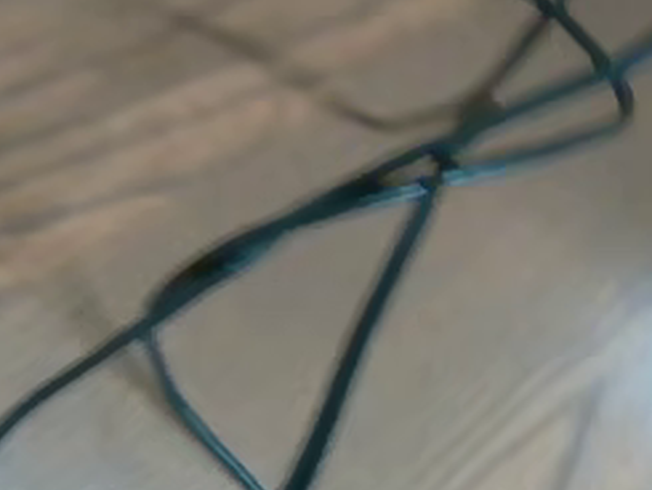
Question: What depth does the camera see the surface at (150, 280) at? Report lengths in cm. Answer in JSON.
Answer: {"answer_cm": 30.9}

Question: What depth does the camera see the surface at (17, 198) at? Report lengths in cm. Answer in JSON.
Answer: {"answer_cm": 29.1}

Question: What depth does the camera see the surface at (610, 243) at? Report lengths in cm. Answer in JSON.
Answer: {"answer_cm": 44.0}

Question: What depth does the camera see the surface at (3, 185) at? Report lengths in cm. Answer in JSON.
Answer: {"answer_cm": 29.0}

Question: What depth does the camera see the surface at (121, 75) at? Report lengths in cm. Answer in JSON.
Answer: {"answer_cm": 32.4}

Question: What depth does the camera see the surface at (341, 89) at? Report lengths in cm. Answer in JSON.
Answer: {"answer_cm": 37.6}

